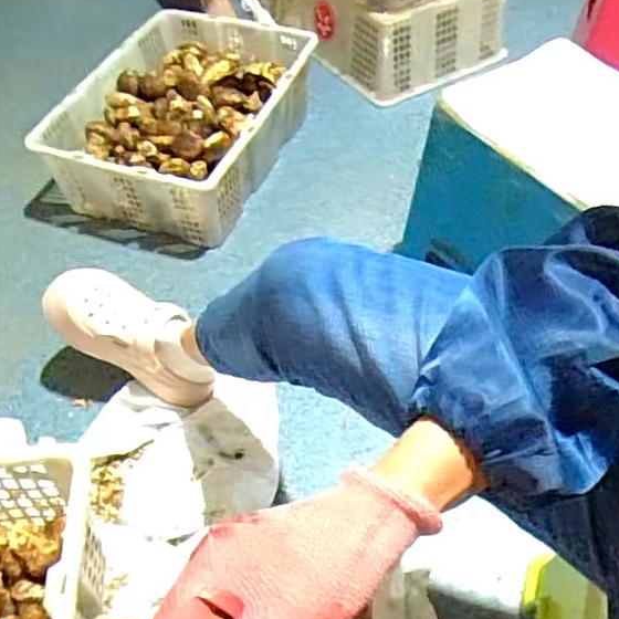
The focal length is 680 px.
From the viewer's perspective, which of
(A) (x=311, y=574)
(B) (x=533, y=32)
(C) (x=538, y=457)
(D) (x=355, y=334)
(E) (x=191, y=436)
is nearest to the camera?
(A) (x=311, y=574)

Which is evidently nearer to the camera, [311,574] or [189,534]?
[311,574]

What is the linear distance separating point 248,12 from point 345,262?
51.67 inches

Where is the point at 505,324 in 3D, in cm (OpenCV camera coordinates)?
(10.1, 0.8, 34.9)

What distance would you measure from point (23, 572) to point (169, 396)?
35.8 centimetres

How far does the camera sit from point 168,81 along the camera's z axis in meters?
1.21

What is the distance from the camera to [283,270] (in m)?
0.52

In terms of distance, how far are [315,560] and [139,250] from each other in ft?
2.99

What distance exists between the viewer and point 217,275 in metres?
1.09

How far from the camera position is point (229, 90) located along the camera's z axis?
1209mm

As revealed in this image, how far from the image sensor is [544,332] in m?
0.34

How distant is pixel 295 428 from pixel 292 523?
24.32 inches

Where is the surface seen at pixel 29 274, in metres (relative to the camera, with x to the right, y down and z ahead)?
(-0.448, -0.056, 1.079)

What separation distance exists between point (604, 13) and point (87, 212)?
0.90 m

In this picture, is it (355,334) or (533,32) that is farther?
(533,32)

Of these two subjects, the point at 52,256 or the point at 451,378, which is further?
the point at 52,256

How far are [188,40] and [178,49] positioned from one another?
5.1 cm

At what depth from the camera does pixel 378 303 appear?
47.6 centimetres

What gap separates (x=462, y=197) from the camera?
37.26 inches

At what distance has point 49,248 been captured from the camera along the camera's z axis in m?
1.11

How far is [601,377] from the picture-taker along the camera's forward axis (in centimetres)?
33.9

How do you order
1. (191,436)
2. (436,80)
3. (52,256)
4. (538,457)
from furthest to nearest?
(436,80) > (52,256) > (191,436) > (538,457)

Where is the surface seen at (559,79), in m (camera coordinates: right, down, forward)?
(0.344, -0.316, 0.924)
